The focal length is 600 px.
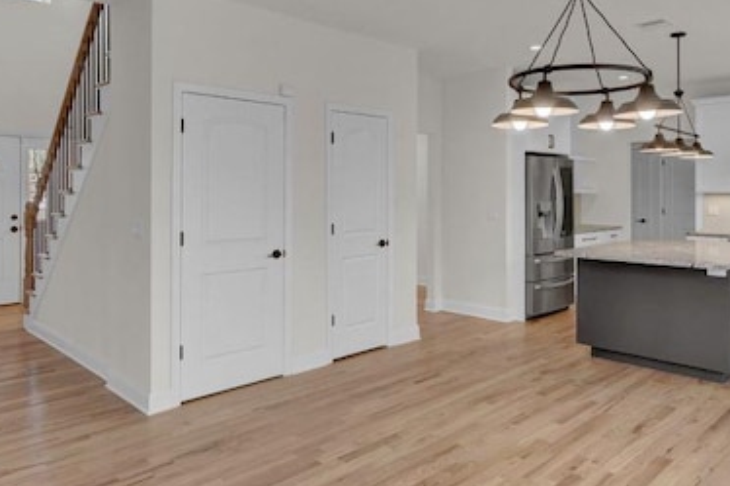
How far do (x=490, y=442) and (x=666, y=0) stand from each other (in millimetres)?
3182

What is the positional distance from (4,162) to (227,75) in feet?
16.5

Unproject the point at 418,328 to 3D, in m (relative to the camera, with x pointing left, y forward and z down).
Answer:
(-0.56, 5.97, 0.83)

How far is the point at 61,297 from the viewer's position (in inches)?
229

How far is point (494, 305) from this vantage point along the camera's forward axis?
21.2 ft

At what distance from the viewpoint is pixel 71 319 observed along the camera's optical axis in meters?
5.59

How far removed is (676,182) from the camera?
847 cm

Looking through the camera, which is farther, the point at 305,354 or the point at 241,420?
the point at 305,354

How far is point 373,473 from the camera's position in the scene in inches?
122

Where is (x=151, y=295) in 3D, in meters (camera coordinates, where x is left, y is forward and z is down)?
(1.34, 4.15, 0.32)

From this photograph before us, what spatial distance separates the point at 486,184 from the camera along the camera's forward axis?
6399 mm

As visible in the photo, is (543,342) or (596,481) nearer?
(596,481)

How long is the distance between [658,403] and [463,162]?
353 centimetres

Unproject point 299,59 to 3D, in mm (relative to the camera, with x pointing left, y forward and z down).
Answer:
(495, 4733, -1457)

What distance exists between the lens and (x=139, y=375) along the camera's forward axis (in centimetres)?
432

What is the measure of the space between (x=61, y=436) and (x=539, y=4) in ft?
13.5

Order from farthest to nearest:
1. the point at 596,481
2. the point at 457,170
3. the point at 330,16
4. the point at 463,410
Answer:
the point at 457,170, the point at 330,16, the point at 463,410, the point at 596,481

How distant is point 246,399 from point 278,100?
7.08 feet

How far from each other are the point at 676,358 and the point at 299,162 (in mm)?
3245

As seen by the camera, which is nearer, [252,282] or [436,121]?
[252,282]

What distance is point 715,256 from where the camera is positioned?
4125 millimetres

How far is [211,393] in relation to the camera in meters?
4.46

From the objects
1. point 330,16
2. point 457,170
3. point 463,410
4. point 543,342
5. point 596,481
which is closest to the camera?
point 596,481
